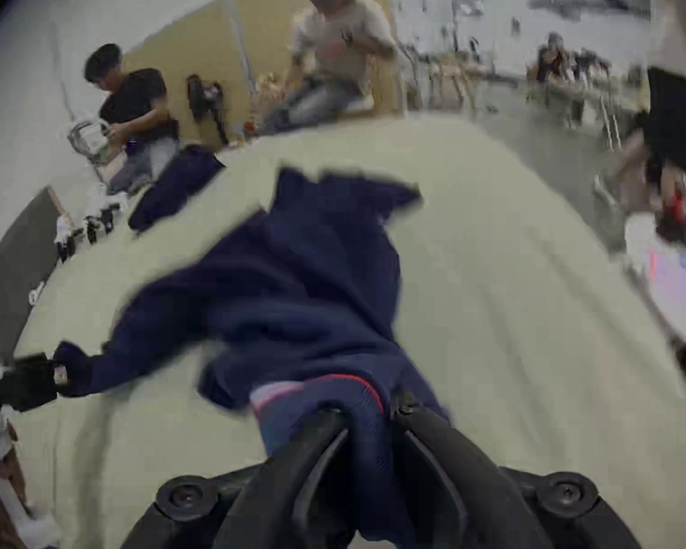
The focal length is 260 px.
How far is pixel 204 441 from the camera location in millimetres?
163

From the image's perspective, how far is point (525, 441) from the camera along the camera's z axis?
0.115 m

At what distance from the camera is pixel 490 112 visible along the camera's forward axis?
81.81 inches

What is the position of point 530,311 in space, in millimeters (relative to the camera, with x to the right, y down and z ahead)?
(158, 31, 178)

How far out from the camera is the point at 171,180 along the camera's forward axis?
50.3cm

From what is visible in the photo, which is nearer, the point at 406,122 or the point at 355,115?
the point at 406,122

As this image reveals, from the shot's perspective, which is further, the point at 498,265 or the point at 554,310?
the point at 498,265

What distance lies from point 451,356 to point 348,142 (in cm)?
48.1

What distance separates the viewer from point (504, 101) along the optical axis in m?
2.451

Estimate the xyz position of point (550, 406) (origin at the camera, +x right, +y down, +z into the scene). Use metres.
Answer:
(0.142, 0.093, 0.124)

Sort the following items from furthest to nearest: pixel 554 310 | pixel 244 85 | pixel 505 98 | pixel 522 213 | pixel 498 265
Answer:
pixel 505 98 → pixel 244 85 → pixel 522 213 → pixel 498 265 → pixel 554 310

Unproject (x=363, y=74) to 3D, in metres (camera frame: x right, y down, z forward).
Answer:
(0.069, -0.985, 1.026)

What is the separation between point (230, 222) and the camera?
0.369 m

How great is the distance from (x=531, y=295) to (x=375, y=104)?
1.137 meters

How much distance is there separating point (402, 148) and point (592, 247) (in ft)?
1.182

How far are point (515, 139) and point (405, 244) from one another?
80.80 inches

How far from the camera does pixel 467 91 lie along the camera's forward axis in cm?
226.9

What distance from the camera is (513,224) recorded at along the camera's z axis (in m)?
0.253

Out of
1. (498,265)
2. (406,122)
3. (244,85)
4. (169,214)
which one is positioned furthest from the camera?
(244,85)

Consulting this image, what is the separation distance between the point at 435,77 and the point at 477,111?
0.669m

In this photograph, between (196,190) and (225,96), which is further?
(225,96)

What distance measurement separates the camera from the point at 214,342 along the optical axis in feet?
0.712

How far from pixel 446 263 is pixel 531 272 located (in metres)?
0.087
